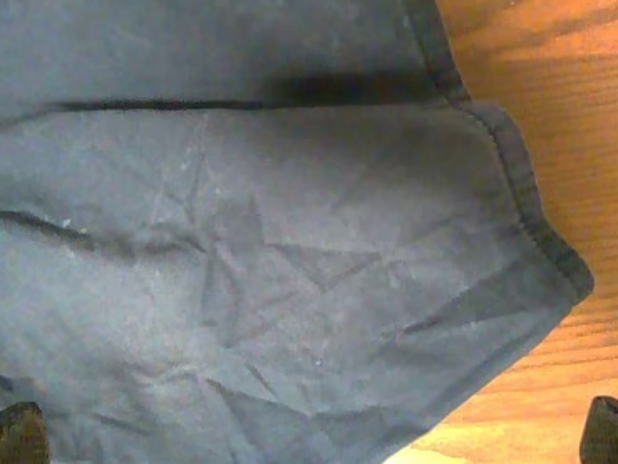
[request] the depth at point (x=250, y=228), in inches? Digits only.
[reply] 9.5
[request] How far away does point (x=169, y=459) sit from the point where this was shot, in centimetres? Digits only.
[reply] 23.4
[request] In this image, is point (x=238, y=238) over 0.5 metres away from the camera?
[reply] no
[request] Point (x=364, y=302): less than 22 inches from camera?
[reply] yes
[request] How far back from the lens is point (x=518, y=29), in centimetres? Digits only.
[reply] 25.0
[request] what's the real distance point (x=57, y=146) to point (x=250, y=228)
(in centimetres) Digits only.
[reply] 9.2
